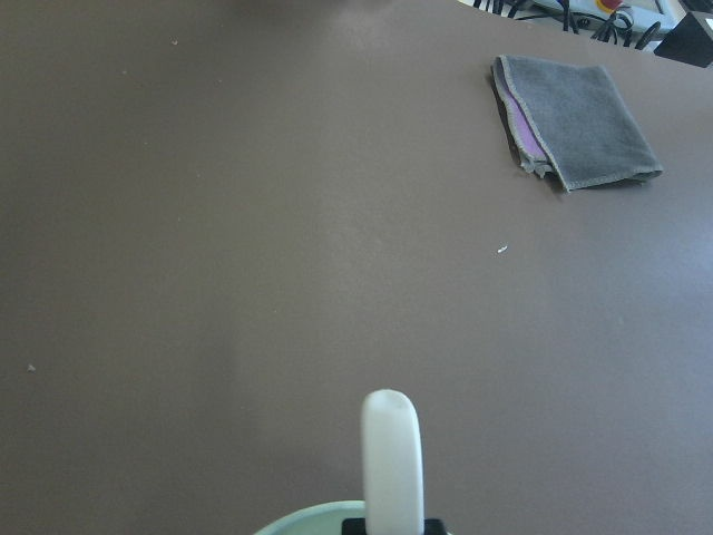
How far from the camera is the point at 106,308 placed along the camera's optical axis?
0.259 m

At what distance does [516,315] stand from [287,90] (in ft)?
0.718

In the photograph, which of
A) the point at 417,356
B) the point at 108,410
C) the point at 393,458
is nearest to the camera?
the point at 393,458

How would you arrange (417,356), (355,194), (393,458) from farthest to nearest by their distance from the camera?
1. (355,194)
2. (417,356)
3. (393,458)

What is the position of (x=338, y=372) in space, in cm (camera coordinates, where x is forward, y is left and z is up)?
(27.7, 1.0, -5.5)

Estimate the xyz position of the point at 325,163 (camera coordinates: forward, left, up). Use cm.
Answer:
(34.3, 2.1, 7.1)

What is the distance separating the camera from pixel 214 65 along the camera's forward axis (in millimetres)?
357

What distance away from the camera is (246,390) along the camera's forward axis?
259 millimetres

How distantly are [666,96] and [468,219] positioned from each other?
30.4 cm

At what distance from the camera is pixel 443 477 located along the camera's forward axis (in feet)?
0.874

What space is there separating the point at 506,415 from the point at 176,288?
19.5 cm

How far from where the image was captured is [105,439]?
0.758 ft

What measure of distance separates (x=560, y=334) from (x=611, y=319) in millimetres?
45

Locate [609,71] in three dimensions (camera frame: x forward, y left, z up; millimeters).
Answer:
(498, -243, 191)

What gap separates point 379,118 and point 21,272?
0.246 m

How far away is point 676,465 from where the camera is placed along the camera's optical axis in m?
0.309

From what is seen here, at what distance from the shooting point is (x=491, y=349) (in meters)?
0.312

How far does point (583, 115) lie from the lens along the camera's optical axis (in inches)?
16.99

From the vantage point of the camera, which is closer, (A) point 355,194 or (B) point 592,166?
(A) point 355,194

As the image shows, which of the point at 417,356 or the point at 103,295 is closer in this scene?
the point at 103,295

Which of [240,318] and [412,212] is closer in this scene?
[240,318]

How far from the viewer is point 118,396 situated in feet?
0.791

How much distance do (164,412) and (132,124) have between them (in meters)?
0.178
